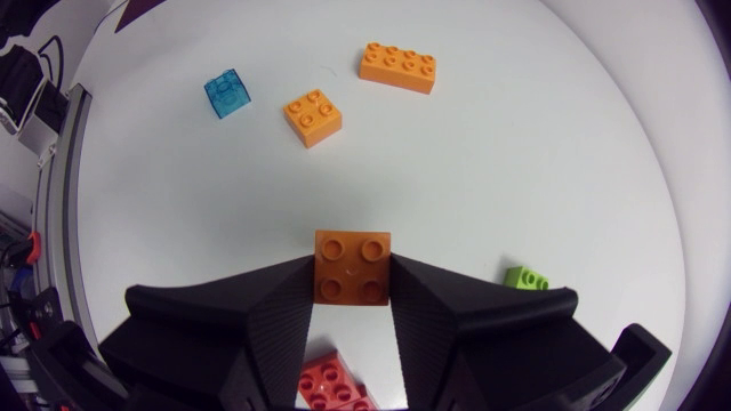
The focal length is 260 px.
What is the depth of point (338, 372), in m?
0.121
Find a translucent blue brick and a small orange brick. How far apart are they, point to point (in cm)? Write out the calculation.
Translucent blue brick: at (226, 93), depth ≈ 18.2 cm
Small orange brick: at (313, 115), depth ≈ 17.2 cm
Offset in the image plane ≈ 8.1 cm
Depth offset = 18.2 - 17.2 = 1.0 cm
Distance = sqrt(offset in the image plane^2 + depth offset^2) = sqrt(8.1^2 + 1.0^2) = 8.2 cm
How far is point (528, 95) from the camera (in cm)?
22.7
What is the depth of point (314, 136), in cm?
18.0
